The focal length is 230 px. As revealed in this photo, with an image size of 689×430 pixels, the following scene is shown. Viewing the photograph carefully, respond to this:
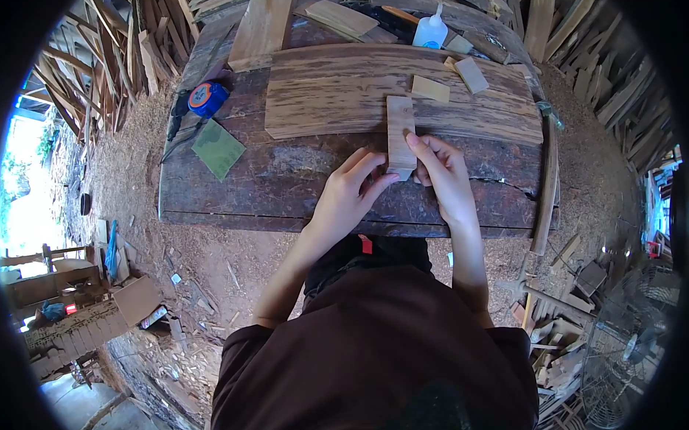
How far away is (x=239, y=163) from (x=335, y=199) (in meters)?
0.176

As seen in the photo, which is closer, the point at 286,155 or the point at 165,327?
the point at 286,155

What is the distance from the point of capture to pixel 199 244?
1.214 metres

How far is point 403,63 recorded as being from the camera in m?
0.271

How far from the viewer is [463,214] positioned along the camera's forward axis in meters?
0.243

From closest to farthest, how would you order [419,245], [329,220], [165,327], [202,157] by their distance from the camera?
[329,220] → [202,157] → [419,245] → [165,327]

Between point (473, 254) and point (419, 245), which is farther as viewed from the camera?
point (419, 245)

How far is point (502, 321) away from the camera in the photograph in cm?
119.0

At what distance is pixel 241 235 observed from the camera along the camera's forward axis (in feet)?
3.992

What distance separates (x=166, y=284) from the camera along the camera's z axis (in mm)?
1208

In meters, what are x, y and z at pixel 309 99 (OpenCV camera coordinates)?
(-0.048, -0.156, 0.274)

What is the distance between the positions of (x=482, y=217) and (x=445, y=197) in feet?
0.435

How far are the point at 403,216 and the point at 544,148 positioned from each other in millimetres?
340

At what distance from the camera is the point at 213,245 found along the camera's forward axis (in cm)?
121.0

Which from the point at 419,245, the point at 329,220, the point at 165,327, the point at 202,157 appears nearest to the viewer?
the point at 329,220

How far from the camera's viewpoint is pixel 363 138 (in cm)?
31.8

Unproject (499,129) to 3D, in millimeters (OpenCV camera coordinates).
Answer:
(240, -135, 271)

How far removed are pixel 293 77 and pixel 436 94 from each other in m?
0.203

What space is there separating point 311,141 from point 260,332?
299 millimetres

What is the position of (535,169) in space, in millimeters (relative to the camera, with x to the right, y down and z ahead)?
(365, -90, 309)

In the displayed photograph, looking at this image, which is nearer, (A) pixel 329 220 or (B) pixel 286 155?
(A) pixel 329 220

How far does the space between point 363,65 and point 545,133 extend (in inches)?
15.01

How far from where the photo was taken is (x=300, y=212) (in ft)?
1.061
